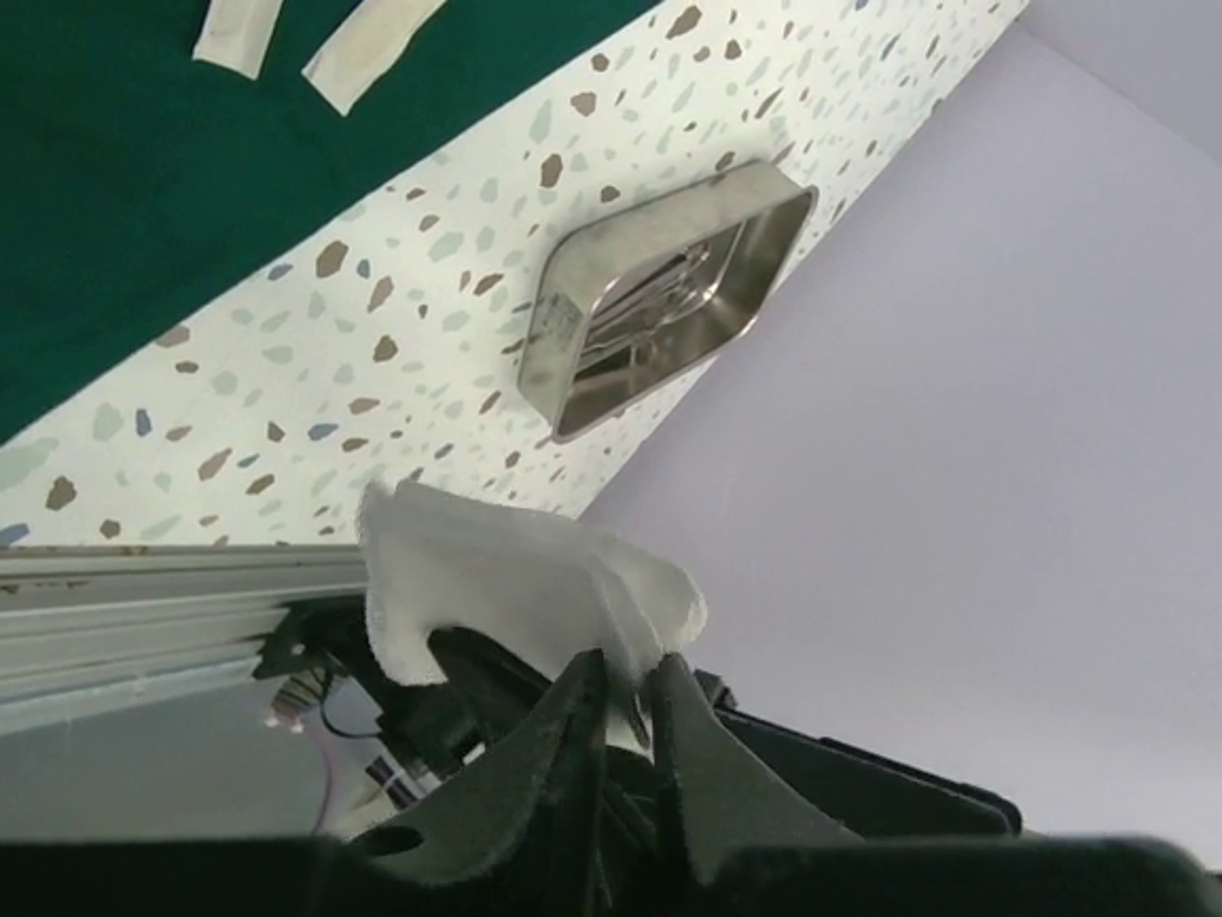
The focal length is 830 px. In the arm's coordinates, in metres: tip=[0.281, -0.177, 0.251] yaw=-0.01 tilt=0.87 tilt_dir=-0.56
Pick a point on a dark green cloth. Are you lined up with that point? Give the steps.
Dark green cloth: pixel (151, 174)
Where the gripper would land, going straight down: (538, 559)
Error right in the picture ~ 0.006 m (as if seen from straight overhead; perspective puts the point's pixel left of the landing spot)
Error up in the picture ~ -0.075 m (as if seen from straight overhead; perspective puts the point's pixel above the landing spot)
Picture right, in the arm's axes = (cos(yaw), sin(yaw)) = (cos(-0.01), sin(-0.01)) = (1.000, -0.010)
Picture up, in the arm's axes = (-sin(yaw), cos(yaw)) = (0.010, 1.000)
Move = error right * picture right + error up * picture up = 0.006 * (1.000, -0.010) + (-0.075) * (0.010, 1.000) = (0.005, -0.075) m
Target = tip + move = (0.281, -0.177) + (0.005, -0.075) = (0.286, -0.252) m
Distance to move = sqrt(0.005**2 + (-0.075)**2) = 0.075 m
Lined up (within 0.02 m)? 0.075 >= 0.02, so no
